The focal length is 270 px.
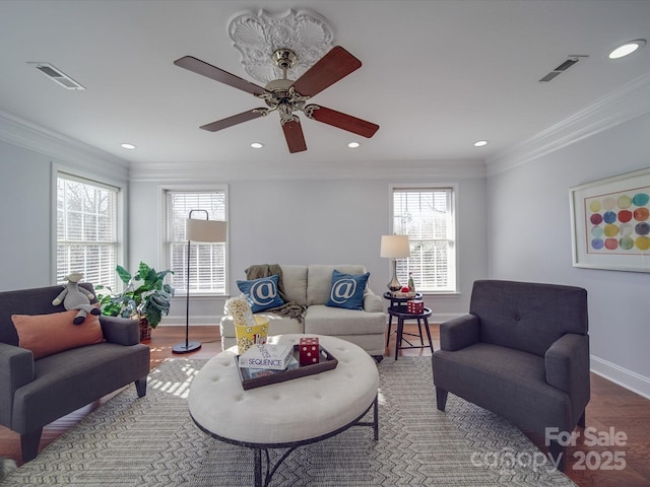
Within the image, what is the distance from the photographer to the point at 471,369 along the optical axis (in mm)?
1795

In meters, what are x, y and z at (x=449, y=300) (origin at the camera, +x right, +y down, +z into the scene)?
(1.91, 0.88, 4.21)

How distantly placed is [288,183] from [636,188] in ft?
12.2

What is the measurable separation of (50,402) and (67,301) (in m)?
0.84

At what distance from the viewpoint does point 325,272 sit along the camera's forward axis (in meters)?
3.54

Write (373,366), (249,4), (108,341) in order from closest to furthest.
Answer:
(249,4), (373,366), (108,341)

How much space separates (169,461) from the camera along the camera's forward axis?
5.27 feet

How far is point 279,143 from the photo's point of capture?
11.0ft

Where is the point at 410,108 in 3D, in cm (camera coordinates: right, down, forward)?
(77, -122, 248)

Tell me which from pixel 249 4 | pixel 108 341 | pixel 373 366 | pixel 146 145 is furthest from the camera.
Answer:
pixel 146 145

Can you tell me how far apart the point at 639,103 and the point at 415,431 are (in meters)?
3.09

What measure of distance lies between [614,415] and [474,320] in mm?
1113

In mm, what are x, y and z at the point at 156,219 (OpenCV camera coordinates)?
(-2562, -364, 4191)

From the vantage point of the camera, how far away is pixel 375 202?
13.9 ft

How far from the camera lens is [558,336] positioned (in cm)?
185

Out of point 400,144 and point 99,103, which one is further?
point 400,144

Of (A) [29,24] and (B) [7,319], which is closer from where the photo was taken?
(A) [29,24]

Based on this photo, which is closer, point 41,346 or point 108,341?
point 41,346

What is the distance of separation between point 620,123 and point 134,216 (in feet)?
19.0

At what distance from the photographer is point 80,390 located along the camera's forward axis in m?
1.78

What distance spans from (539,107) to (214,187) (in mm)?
4028

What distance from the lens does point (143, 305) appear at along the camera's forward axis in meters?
3.49

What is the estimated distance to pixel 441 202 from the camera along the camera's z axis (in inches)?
169
